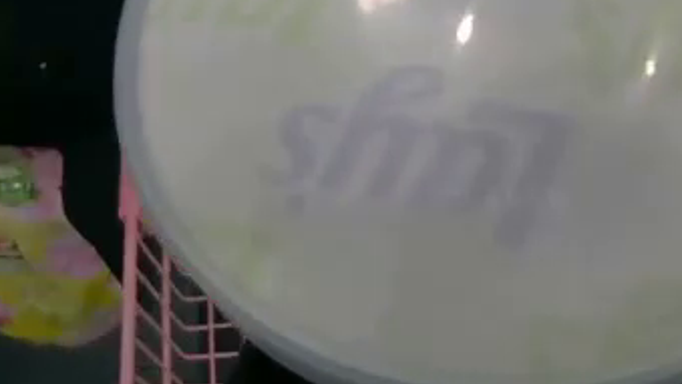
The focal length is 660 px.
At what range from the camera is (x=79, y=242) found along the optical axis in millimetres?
475

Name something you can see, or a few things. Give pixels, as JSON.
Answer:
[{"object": "white lid", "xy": [491, 125]}]

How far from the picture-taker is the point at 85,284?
0.515m

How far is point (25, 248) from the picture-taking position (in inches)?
18.82

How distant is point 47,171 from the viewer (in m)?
0.444

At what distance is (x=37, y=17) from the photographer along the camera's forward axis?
56.9 cm

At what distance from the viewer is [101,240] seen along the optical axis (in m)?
0.500

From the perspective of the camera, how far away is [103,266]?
508 millimetres

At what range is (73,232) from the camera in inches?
18.29
